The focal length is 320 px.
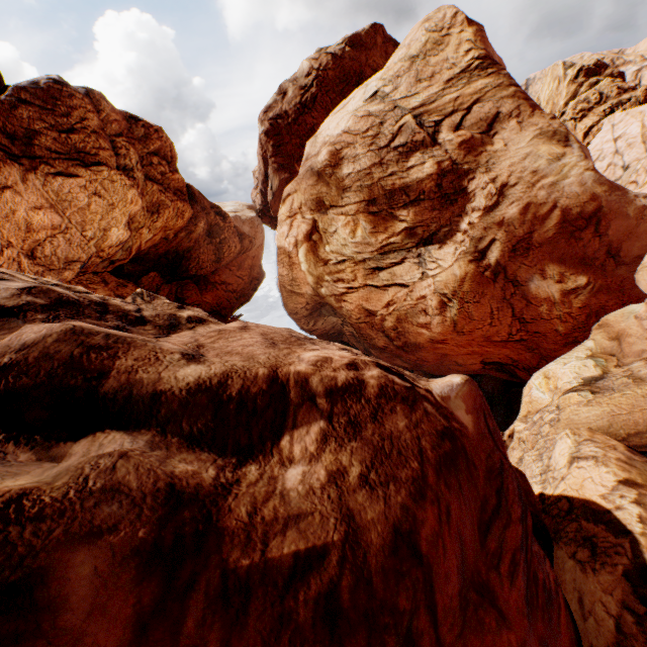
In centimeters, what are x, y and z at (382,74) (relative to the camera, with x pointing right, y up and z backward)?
(507, 2135, -2772)

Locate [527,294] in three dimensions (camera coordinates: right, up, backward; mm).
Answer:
(12928, 1829, -20531)

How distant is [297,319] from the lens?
2950 cm

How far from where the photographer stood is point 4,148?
21031mm

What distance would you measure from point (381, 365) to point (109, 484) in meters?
4.95

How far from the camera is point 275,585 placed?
143 inches

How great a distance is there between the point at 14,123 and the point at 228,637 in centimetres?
3136

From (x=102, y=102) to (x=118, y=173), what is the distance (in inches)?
240

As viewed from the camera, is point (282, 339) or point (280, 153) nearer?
point (282, 339)

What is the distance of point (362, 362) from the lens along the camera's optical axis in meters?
6.62

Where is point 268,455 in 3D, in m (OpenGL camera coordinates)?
(-0.82, -1.97, -4.82)

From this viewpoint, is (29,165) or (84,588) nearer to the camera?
(84,588)

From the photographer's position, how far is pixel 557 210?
62.2 ft

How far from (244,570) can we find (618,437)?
45.7 feet

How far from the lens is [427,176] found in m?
21.9

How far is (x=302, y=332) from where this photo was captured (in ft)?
215

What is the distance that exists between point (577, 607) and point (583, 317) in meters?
16.9

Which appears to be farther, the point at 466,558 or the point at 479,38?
the point at 479,38

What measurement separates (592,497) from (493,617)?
621 centimetres

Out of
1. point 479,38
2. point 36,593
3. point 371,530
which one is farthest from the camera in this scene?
point 479,38

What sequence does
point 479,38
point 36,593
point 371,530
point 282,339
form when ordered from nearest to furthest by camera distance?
point 36,593, point 371,530, point 282,339, point 479,38

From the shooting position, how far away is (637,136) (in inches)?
1761

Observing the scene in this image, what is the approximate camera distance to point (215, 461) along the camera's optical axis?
15.0 ft
